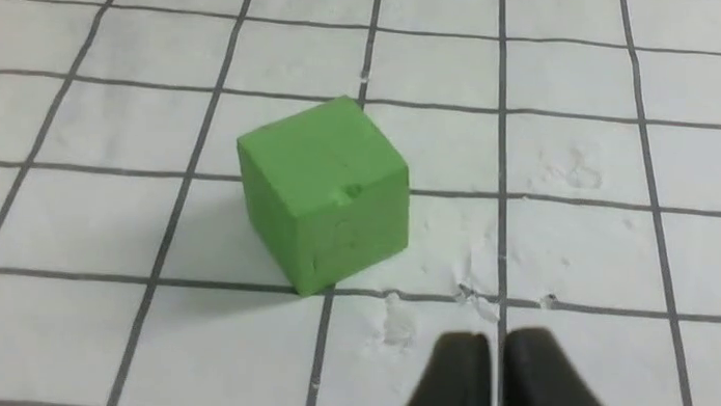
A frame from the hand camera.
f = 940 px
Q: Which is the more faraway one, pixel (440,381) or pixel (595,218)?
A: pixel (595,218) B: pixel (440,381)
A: A
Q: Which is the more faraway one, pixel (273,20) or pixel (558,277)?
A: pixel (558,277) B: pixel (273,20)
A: B
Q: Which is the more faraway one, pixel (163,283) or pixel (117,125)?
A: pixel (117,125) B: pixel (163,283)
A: A
